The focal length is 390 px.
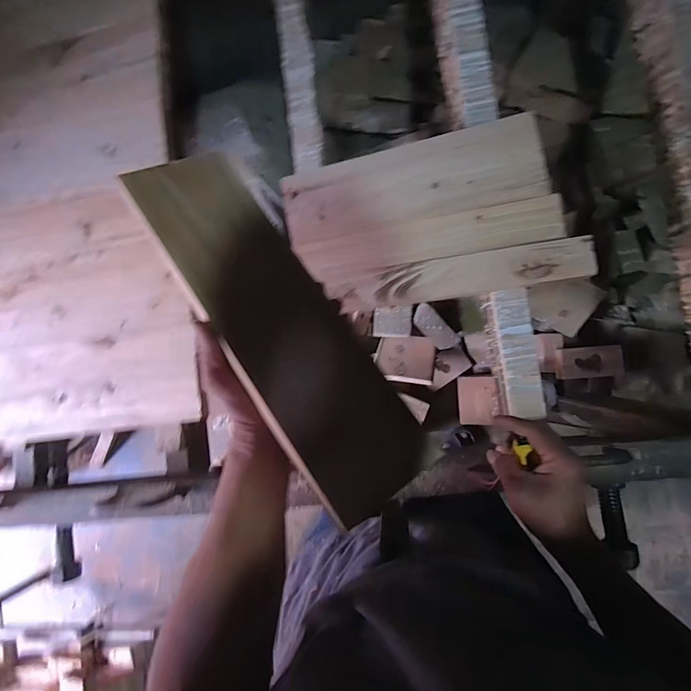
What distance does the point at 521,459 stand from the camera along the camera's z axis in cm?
42.2

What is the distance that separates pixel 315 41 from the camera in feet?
3.702

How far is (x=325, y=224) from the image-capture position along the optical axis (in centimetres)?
64.7

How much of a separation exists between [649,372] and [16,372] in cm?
158.1

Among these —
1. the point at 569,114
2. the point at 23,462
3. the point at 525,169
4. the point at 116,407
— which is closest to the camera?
the point at 525,169

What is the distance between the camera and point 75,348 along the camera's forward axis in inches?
27.70

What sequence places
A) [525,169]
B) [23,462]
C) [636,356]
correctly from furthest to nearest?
[636,356]
[23,462]
[525,169]

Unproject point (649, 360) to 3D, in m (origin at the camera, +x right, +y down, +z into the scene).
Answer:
(0.904, 0.045, 1.145)

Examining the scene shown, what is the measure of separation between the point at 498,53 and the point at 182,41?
3.072 ft

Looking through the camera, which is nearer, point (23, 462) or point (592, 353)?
point (23, 462)

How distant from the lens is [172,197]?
42.0 centimetres

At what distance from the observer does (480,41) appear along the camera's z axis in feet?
2.194

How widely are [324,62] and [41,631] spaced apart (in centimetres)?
186.1

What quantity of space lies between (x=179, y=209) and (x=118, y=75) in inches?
21.15

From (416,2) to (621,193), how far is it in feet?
2.516

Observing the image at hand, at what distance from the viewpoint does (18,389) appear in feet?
2.331

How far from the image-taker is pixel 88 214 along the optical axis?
713 mm

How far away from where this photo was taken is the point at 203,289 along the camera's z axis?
39.3cm

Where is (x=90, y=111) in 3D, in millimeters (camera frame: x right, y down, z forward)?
(-478, -438, 723)

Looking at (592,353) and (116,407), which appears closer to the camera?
(116,407)

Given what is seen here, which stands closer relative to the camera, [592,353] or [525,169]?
[525,169]

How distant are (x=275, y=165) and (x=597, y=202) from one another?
963 millimetres

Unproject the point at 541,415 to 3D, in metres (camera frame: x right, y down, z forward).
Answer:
(0.313, 0.112, 0.617)
